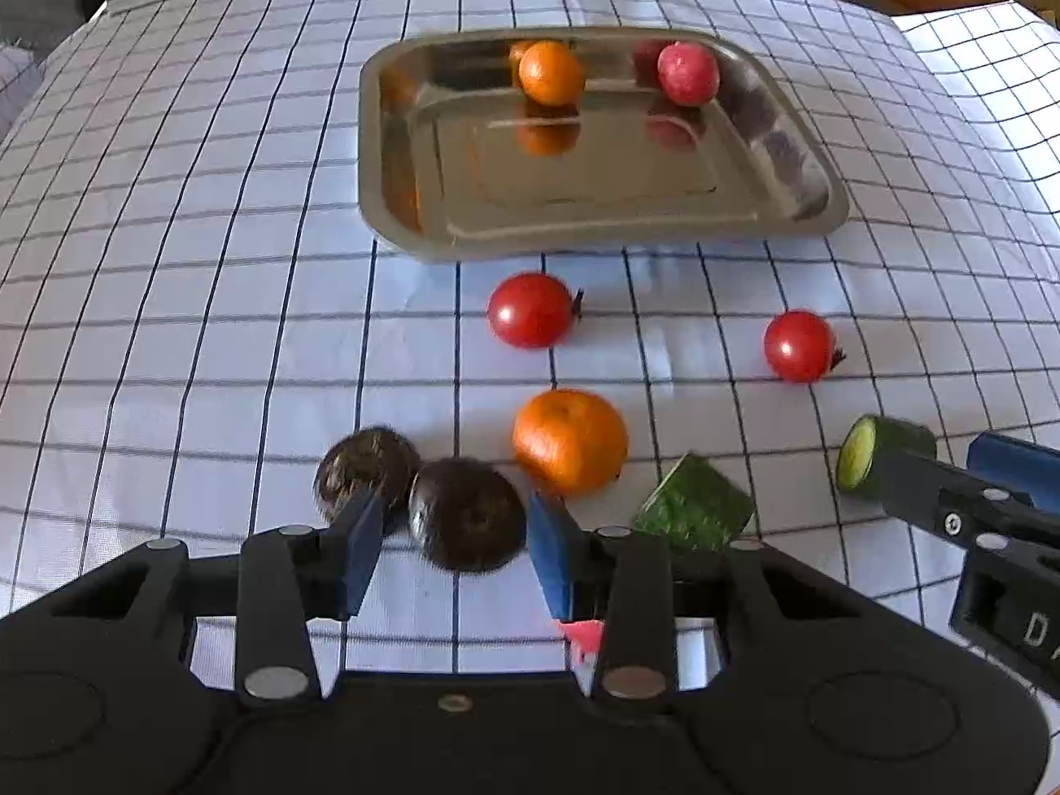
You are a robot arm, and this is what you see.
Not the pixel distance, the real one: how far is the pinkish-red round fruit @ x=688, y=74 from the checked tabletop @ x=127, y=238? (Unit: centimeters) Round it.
I get 35 centimeters.
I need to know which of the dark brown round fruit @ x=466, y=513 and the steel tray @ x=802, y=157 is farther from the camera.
The steel tray is more distant.
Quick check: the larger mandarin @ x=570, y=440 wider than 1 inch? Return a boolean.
True
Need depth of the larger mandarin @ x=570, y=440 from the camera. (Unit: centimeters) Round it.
Approximately 21 centimeters.
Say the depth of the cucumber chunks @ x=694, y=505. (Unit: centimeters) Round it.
About 20 centimeters.
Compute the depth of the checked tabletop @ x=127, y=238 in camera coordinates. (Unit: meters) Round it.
About 0.31 meters.
